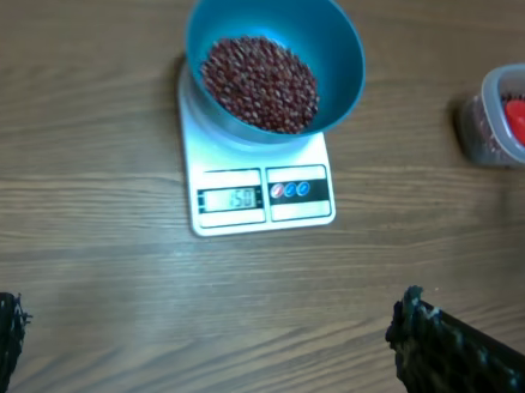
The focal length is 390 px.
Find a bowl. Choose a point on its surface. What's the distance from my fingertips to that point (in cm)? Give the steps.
Where the fingertips would meet: pixel (210, 316), depth ≈ 9.5 cm
Bowl: pixel (266, 4), depth ≈ 39.4 cm
Forward = object depth − fingertip depth = 39.4 − 9.5 = 29.9 cm
Right of the fingertips ≈ 5.4 cm
Down from the fingertips ≈ -21.1 cm
Distance = √(forward² + right² + down²) = √(29.9² + 5.4² + (-21.1)²) = 37.0 cm
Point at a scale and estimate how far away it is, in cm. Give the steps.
Location: (258, 183)
Edge pixels: (185, 153), (324, 138)
Span in pixels = √((324 − 185)² + (153 − 138)²) = 140 px
Actual span ≈ 15.3 cm
Depth = focal length × actual span / span in pixels = 390 × 15.3 / 140 = 42.6 cm
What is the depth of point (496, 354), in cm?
6.6
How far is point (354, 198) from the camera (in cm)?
43.6
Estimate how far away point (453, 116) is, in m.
0.499
